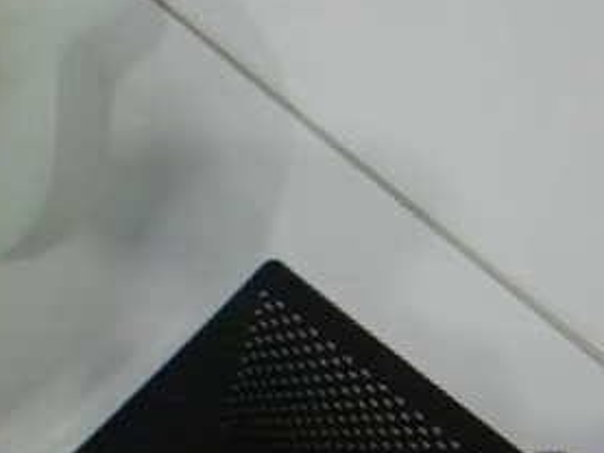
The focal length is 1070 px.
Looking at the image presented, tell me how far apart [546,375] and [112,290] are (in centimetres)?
11.1

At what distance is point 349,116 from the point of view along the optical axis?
30.6 centimetres

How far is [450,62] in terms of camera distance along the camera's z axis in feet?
1.060

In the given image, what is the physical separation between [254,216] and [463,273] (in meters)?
0.058

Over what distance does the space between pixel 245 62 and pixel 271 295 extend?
171 mm

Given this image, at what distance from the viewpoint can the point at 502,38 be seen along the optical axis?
0.331 meters

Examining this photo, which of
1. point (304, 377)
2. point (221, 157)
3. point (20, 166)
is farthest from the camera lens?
point (221, 157)

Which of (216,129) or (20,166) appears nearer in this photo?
(20,166)

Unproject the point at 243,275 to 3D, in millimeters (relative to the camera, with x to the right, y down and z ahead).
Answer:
(-15, 13, 274)

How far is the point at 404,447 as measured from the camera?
6.12 inches

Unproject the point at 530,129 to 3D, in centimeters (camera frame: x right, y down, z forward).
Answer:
(6.7, -2.8, 31.3)

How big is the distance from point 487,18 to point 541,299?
0.099 metres

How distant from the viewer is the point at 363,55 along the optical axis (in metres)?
0.319

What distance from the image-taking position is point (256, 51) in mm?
314

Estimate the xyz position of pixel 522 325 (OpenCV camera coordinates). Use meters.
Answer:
(0.058, 0.026, 0.277)

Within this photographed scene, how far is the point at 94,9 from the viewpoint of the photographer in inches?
10.02

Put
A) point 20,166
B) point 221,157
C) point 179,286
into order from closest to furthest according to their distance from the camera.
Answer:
1. point 20,166
2. point 179,286
3. point 221,157

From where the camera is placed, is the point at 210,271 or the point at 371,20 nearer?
the point at 210,271

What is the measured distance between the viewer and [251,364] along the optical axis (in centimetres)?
16.4

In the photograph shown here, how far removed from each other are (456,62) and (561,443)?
0.400 ft

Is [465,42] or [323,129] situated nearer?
[323,129]

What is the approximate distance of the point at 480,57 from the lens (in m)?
0.325
